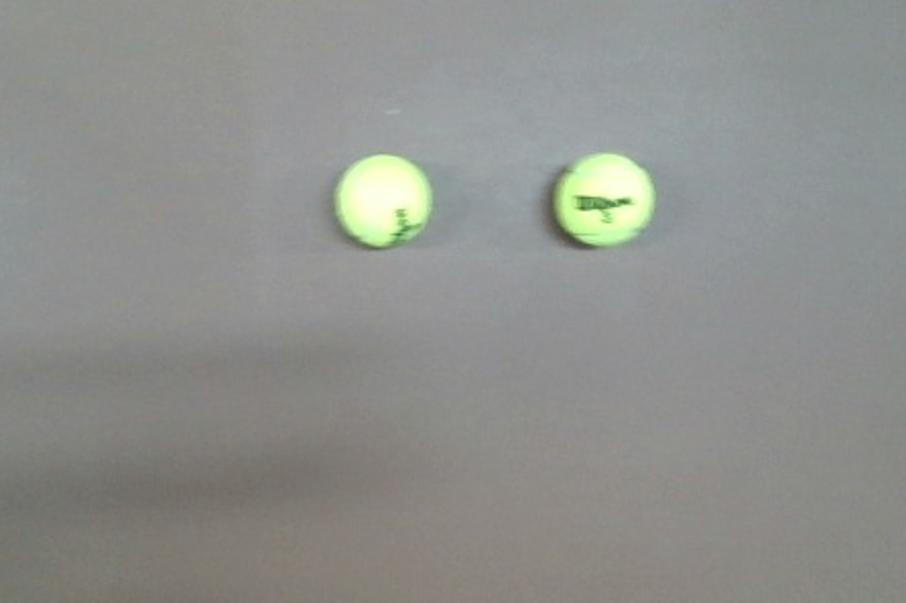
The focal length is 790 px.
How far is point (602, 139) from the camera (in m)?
0.62
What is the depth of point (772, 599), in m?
0.69
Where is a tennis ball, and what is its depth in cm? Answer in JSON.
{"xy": [384, 195], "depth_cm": 56.9}
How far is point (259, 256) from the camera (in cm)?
62.9
